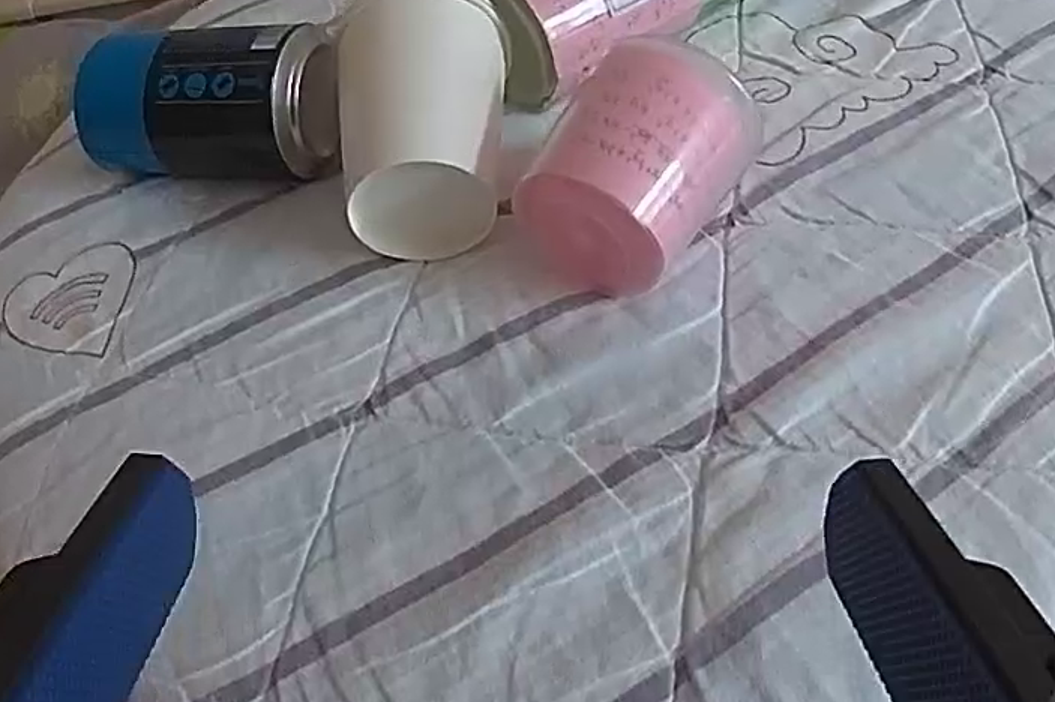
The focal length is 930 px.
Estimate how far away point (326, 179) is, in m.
0.378
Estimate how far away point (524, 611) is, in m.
0.220
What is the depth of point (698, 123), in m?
0.288
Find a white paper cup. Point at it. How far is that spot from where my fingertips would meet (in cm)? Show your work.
Where the fingertips would meet: pixel (512, 483), depth ≈ 12.9 cm
White paper cup: pixel (417, 41), depth ≈ 33.1 cm
Ahead = object depth − fingertip depth = 33.1 − 12.9 = 20.2 cm
Right of the fingertips ≈ -3.3 cm
Down from the fingertips ≈ -10.4 cm
Straight-line distance = √(ahead² + right² + down²) = √(20.2² + (-3.3)² + (-10.4)²) = 23.0 cm
